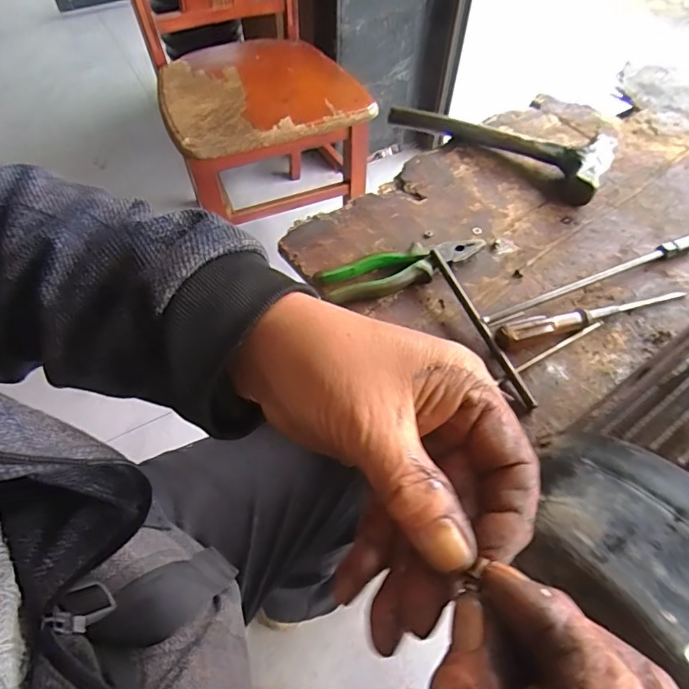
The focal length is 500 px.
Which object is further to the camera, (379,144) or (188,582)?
(379,144)

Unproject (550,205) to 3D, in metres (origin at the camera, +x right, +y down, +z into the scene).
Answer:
(0.258, -0.174, 0.621)

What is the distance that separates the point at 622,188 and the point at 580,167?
87 mm

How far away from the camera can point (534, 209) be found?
618 millimetres

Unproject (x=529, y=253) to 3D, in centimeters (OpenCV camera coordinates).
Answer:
(21.7, -10.6, 58.1)

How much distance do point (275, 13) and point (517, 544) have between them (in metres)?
1.407

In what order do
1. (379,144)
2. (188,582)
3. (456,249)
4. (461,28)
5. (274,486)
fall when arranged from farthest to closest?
(379,144) → (461,28) → (456,249) → (274,486) → (188,582)

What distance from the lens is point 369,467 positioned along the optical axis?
0.617ft

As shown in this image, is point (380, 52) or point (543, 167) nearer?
point (543, 167)

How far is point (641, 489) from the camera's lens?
24.5cm

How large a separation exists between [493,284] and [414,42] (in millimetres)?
1111

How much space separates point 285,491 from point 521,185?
47.4 centimetres

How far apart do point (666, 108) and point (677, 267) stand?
0.311 metres

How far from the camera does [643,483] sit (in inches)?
9.74

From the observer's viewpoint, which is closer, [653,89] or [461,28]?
[653,89]

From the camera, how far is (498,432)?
20.0 centimetres

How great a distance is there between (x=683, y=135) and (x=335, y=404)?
2.508 feet

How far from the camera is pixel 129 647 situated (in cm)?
28.3

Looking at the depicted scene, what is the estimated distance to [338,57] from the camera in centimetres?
132.7

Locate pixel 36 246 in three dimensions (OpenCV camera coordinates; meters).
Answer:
(-0.157, -0.050, 0.253)

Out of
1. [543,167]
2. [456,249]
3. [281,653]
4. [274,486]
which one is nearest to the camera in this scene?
[274,486]

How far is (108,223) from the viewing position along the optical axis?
0.268 metres

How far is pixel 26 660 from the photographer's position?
0.231m
